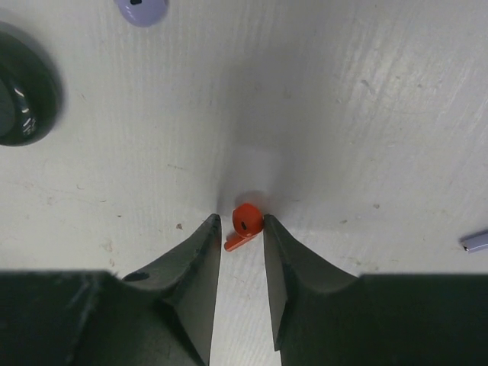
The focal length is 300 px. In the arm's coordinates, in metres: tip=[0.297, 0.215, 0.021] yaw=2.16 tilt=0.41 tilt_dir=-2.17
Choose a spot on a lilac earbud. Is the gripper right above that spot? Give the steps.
Lilac earbud: at (142, 13)
Where the gripper would land: (242, 220)
Gap right in the image ≈ -0.035 m
Gap up in the image ≈ 0.090 m
Image right, in the arm's axes = (cos(yaw), sin(yaw)) = (cos(2.16), sin(2.16)) = (-0.556, 0.831)
Image up, in the arm's axes = (-sin(yaw), cos(yaw)) = (-0.831, -0.556)
Move = gap right × image right + gap up × image up = -0.035 × (-0.556, 0.831) + 0.090 × (-0.831, -0.556) = (-0.055, -0.079) m
Goal = tip + move = (0.297, 0.215) + (-0.055, -0.079) = (0.242, 0.136) m
Distance to move = √((-0.055)² + (-0.079)²) = 0.096 m
Lined up (within 0.02 m)? 0.096 ≥ 0.02, so no
